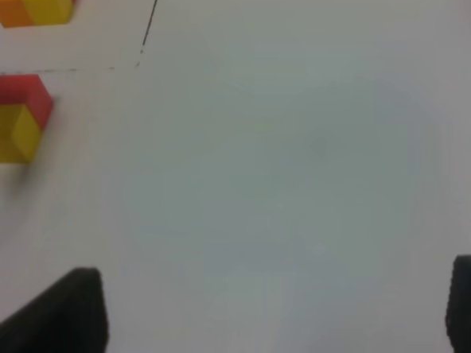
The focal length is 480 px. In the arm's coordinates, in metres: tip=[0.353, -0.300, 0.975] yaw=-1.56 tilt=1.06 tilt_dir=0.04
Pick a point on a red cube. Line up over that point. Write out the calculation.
Red cube: at (28, 91)
Going straight down, the gripper lands: below the image
Gap right in the image: about -0.219 m
Gap up in the image: about 0.282 m
Image right, in the arm's axes = (cos(yaw), sin(yaw)) = (cos(-1.56), sin(-1.56)) = (0.011, -1.000)
Image up, in the arm's axes = (-sin(yaw), cos(yaw)) = (1.000, 0.011)
Move = gap right * image right + gap up * image up = -0.219 * (0.011, -1.000) + 0.282 * (1.000, 0.011) = (0.280, 0.222) m
Target = tip + move = (0.353, -0.300) + (0.280, 0.222) = (0.633, -0.078) m
Length of the move = sqrt(0.280^2 + 0.222^2) = 0.357 m
Lined up before moving (within 0.02 m)? 0.357 >= 0.02, so no
